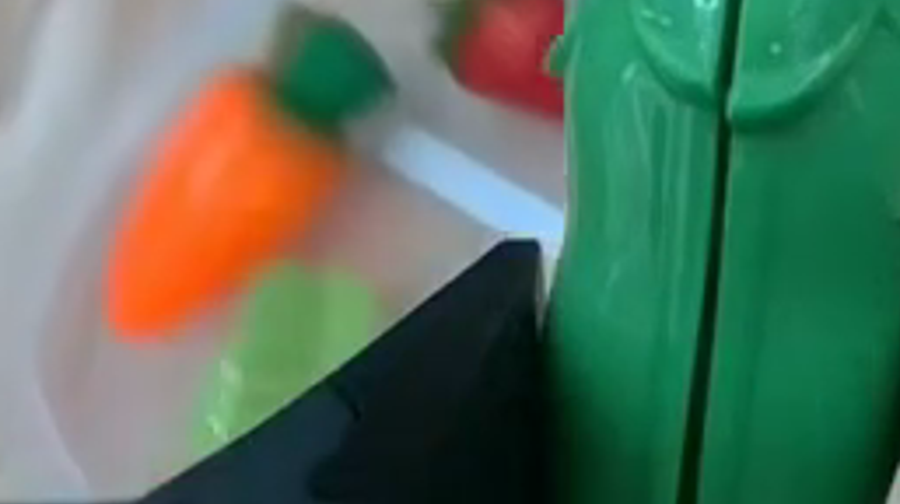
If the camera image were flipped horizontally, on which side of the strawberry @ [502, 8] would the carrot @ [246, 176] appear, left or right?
Right.
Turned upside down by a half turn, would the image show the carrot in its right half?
Yes.
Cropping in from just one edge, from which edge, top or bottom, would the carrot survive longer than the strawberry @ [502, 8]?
Top.
